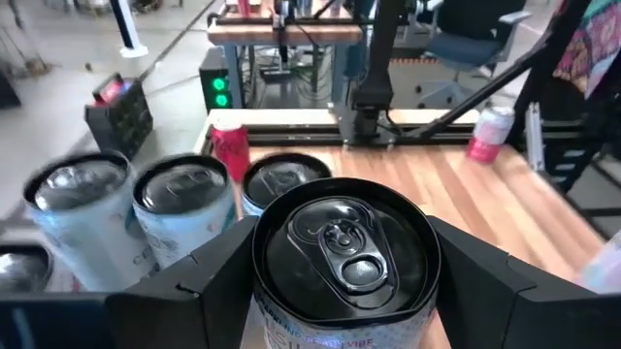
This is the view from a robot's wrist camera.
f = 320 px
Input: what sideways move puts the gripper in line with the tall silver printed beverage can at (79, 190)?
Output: left by 14.3 cm
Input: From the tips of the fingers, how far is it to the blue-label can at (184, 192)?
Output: around 10.7 cm
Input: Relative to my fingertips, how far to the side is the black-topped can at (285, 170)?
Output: left by 2.7 cm
